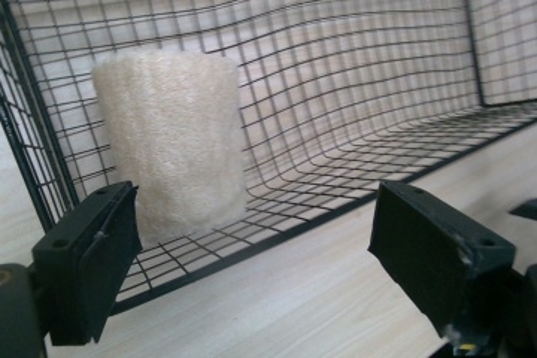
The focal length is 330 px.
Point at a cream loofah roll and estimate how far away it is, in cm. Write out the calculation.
Location: (167, 93)
Endpoints: (158, 51), (205, 230)
Span in pixels = √((205 − 158)² + (230 − 51)²) = 185 px
True span ≈ 7.4 cm
Distance = focal length × true span ÷ span in pixels = 330 × 7.4 ÷ 185 = 13.2 cm
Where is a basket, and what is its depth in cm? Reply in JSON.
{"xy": [387, 85], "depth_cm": 25.8}
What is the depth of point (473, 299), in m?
0.07
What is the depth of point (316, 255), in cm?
23.5
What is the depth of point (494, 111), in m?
0.30
